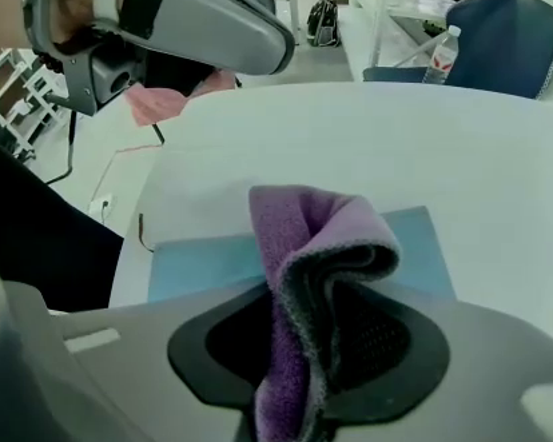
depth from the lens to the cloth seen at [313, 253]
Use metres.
0.087
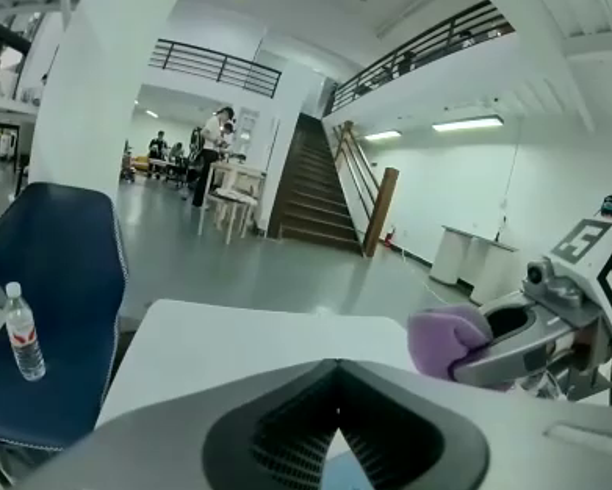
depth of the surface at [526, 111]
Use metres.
2.061
